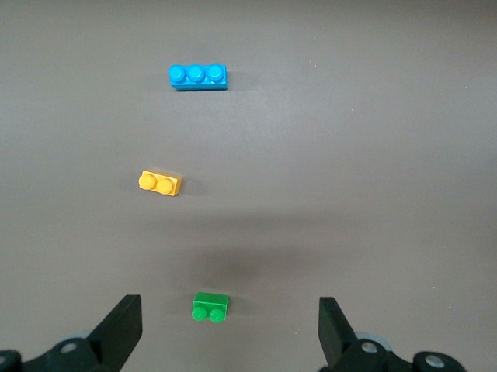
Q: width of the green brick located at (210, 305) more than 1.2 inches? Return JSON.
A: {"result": true}
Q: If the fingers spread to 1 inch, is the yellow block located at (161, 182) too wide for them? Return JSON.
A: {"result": true}
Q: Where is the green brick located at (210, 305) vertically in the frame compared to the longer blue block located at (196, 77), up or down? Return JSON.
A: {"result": "down"}
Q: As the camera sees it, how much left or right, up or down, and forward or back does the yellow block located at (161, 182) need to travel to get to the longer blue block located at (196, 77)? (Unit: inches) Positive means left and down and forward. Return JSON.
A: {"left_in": -2.5, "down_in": -6.8, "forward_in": -1.0}
